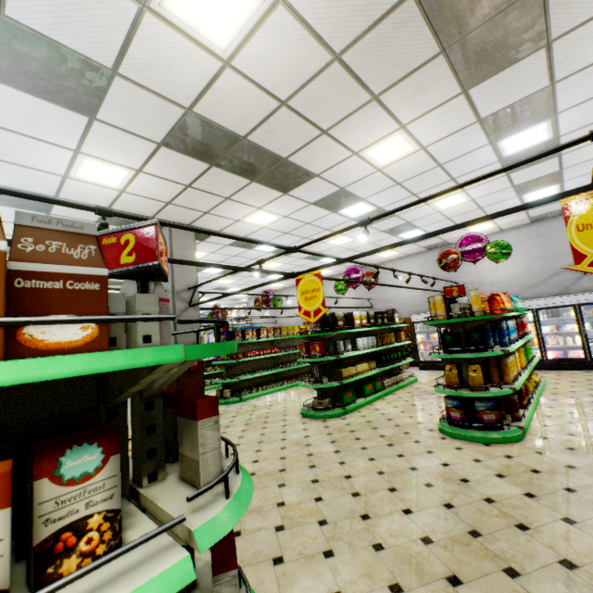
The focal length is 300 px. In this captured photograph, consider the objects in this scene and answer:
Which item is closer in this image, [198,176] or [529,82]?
[529,82]

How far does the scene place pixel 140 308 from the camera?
138 cm

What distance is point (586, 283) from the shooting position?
31.4 feet

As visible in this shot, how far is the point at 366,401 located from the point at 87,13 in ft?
26.4

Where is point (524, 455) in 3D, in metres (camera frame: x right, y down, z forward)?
(3.10, 2.15, 4.02)

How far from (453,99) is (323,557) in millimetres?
5696

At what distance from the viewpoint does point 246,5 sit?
9.07 ft

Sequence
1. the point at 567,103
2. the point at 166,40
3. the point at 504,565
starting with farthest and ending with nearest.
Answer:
1. the point at 567,103
2. the point at 166,40
3. the point at 504,565

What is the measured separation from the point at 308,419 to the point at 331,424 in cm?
76

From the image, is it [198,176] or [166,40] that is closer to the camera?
[166,40]

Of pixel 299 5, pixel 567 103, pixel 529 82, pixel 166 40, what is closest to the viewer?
pixel 299 5

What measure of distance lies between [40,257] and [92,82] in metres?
3.72

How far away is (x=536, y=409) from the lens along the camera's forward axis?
586 cm

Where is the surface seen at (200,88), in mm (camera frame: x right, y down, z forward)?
(-1166, -2529, 3605)

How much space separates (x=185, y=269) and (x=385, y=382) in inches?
248

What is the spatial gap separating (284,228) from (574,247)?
6729 millimetres

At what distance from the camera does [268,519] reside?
3.20m

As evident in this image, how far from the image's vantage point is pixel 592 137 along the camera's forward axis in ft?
8.32

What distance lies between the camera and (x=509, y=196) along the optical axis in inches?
314

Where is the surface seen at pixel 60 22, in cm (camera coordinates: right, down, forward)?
(-218, -254, 275)

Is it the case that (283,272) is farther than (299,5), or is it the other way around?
(283,272)

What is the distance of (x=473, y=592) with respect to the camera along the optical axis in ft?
6.88

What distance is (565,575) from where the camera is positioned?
215 centimetres
